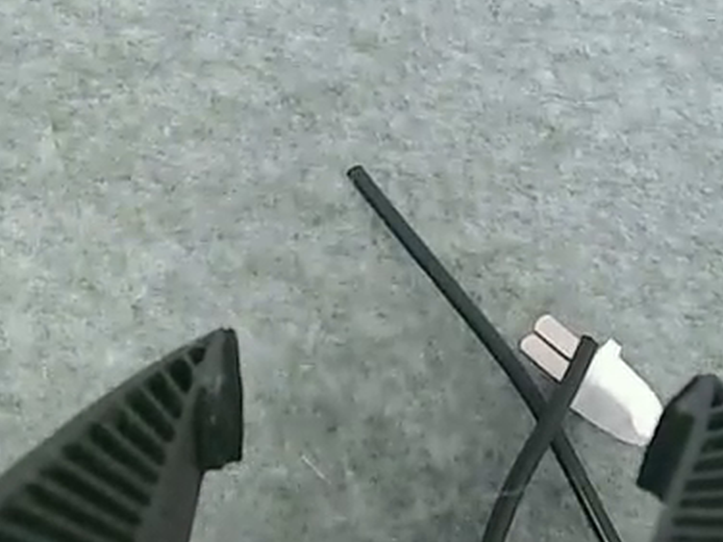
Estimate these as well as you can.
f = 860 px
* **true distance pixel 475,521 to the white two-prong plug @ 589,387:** 44 mm
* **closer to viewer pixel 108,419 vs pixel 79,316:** pixel 108,419
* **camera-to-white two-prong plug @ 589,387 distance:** 225 mm
